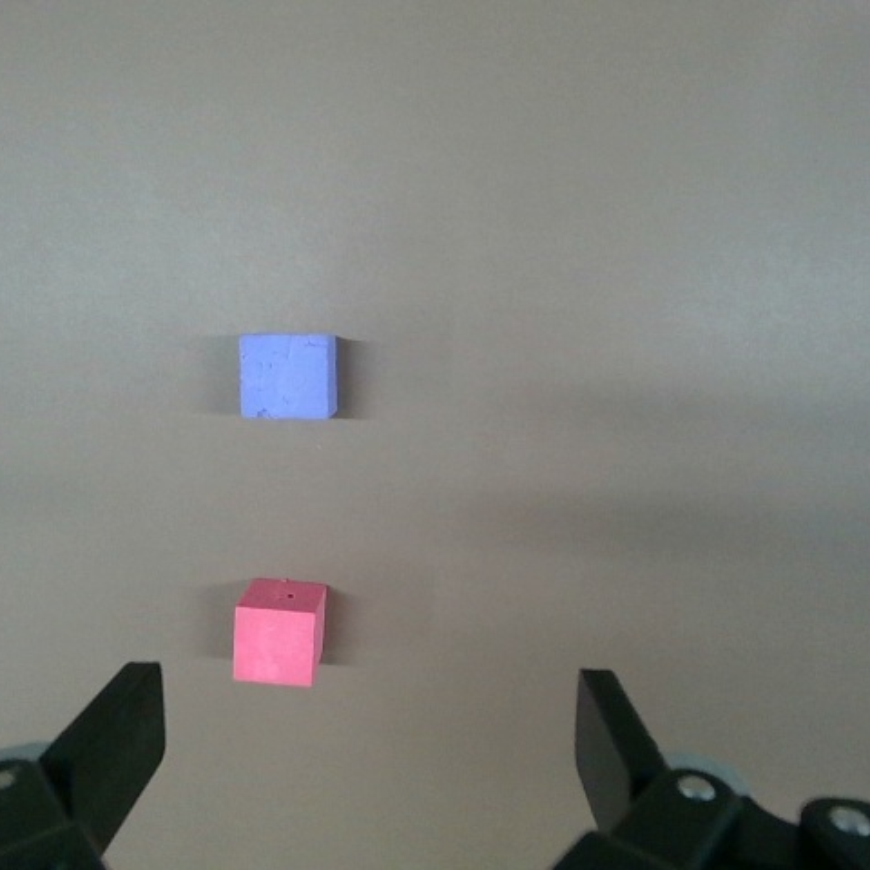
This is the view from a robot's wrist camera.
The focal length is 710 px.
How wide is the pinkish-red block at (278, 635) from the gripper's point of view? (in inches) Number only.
2.5

